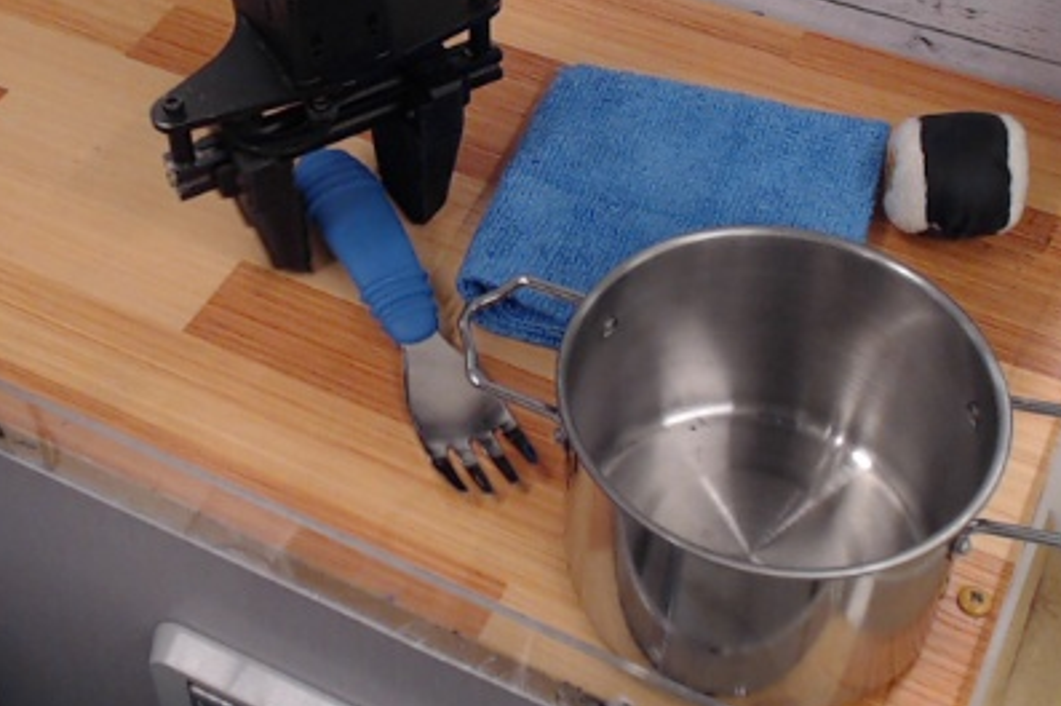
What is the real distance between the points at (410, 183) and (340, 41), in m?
0.075
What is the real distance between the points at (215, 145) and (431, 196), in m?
0.071
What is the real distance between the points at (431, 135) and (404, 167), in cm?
2.9
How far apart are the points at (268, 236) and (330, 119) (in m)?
0.037
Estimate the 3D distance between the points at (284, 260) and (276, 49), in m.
0.064
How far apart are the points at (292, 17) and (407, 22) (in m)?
0.045
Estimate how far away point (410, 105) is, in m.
0.456
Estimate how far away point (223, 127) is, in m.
0.436
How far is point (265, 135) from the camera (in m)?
0.438
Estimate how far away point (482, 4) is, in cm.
45.3
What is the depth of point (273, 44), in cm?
43.5
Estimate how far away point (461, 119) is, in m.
0.462
